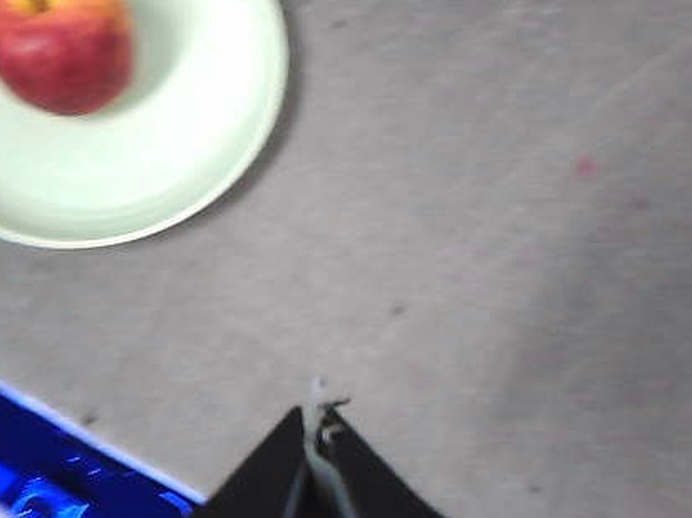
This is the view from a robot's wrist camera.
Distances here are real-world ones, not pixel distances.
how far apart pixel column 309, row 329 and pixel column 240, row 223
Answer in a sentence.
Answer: The Euclidean distance from pixel column 309, row 329 to pixel column 240, row 223 measures 6.6 centimeters.
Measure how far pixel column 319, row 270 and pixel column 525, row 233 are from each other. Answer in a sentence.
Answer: Pixel column 319, row 270 and pixel column 525, row 233 are 11.3 centimeters apart.
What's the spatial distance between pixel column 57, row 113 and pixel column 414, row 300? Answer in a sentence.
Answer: As the crow flies, pixel column 57, row 113 to pixel column 414, row 300 is 20.2 centimeters.
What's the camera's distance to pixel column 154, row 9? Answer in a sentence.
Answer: Relative to the camera, pixel column 154, row 9 sits at a depth of 41.1 centimeters.
